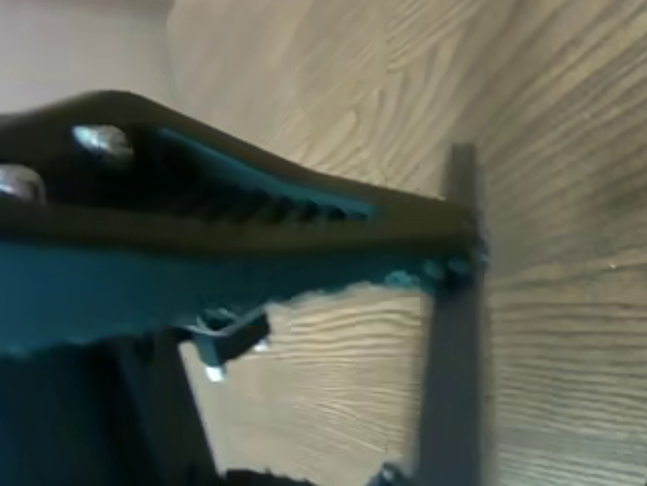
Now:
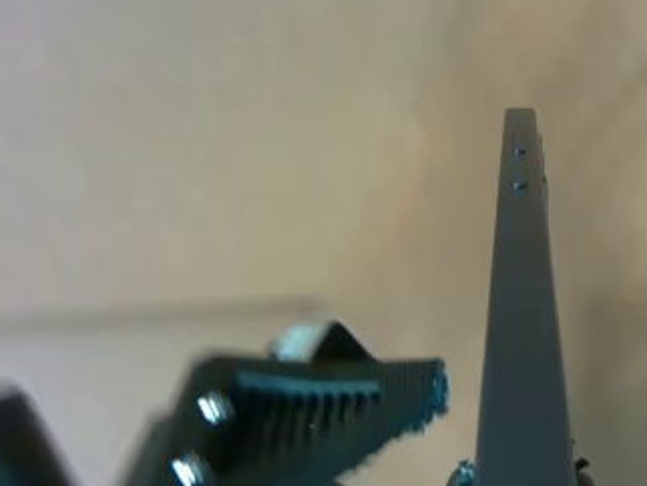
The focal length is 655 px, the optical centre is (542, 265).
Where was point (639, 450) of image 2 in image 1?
[573, 178]
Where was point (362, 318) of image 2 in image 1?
[225, 24]
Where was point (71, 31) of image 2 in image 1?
out of view
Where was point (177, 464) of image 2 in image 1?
moved
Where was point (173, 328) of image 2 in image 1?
out of view
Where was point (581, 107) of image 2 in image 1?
out of view
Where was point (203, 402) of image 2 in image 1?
moved
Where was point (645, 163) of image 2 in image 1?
out of view
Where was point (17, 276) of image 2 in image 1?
out of view
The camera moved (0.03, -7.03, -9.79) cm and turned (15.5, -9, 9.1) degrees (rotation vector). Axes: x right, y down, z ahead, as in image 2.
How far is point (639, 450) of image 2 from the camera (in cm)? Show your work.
In image 1: (573, 178)
Lens distortion: small
Corrected for the turn = (573, 178) rotated by (-15.5, 9, -9.1) degrees = (678, 344)
Shift in y = 344 − 450 = -106 px
Pixels from centre = 344 − 265 = 79 px
Depth = (focal length × move down − pixels from centre × move ahead) ÷ shift = (655 × (-7.03) − 79 × (-9.79)) ÷ (-106) = (-4604.65 − (-773.41)) ÷ (-106) = -3831.24 ÷ (-106) = 36.1 cm
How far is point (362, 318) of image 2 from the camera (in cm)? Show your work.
In image 1: (225, 24)
Lens distortion: small
Corrected for the turn = (225, 24) rotated by (-15.5, 9, -9.1) degrees = (339, 258)
Shift in y = 258 − 318 = -60 px
Pixels from centre = 258 − 265 = -7 px
Depth = (focal length × move down − pixels from centre × move ahead) ÷ shift = (655 × (-7.03) − (-7) × (-9.79)) ÷ (-60) = (-4604.65 − 68.53) ÷ (-60) = -4673.18 ÷ (-60) = 77.9 cm
